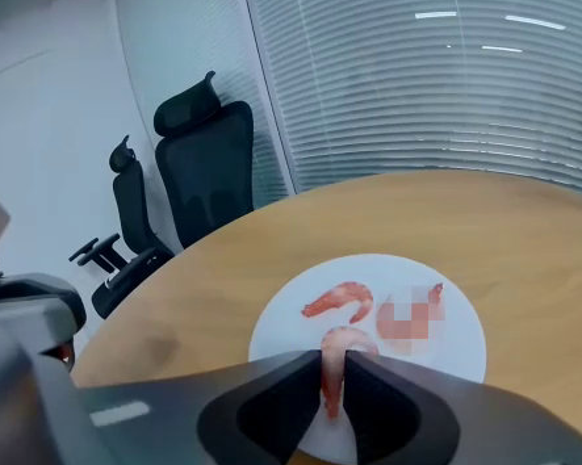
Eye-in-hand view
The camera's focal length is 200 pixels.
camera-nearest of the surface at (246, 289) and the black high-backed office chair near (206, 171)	The surface at (246, 289)
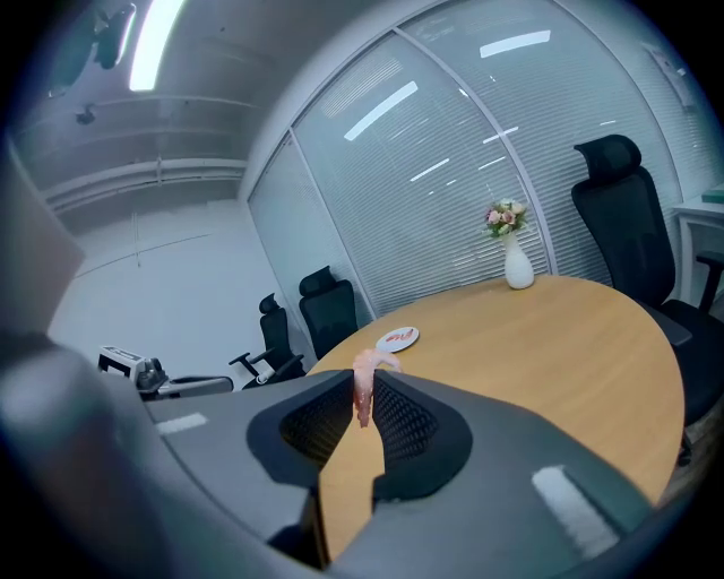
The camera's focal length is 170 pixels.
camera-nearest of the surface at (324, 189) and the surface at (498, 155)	The surface at (498, 155)
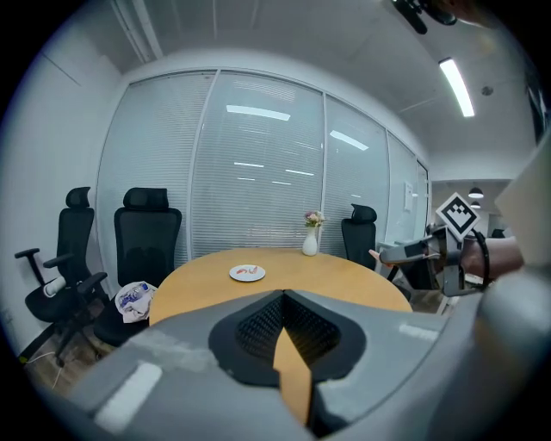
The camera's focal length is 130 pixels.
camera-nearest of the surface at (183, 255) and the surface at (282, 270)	The surface at (282, 270)
